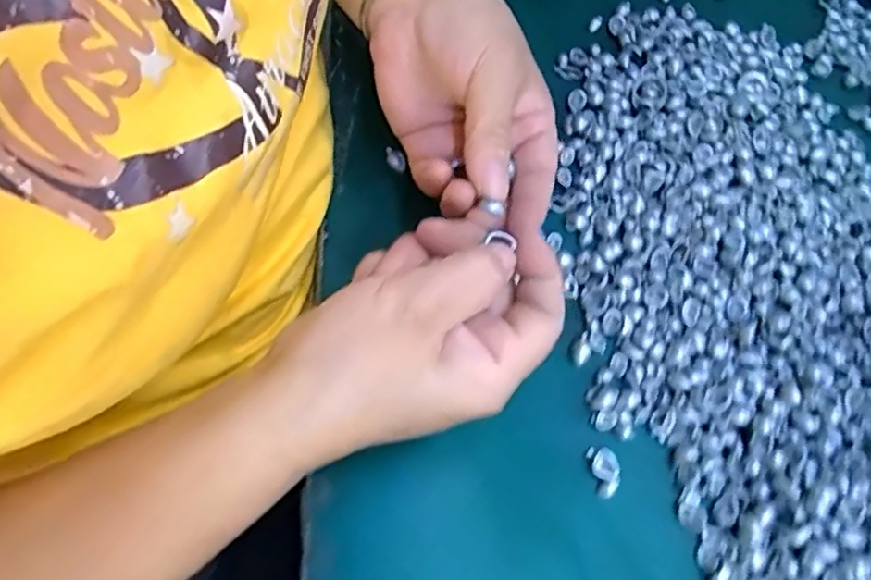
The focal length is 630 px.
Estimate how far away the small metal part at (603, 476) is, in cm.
27.1
